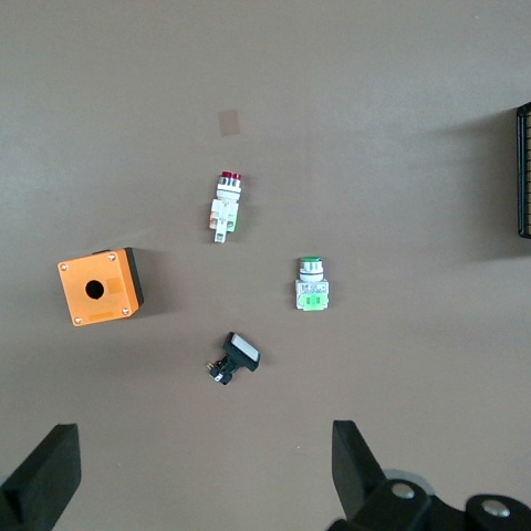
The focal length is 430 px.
How wide does the hand have to open to take the orange box near <101, 281> in cm? A rough figure will do. Don't use digits. nine centimetres
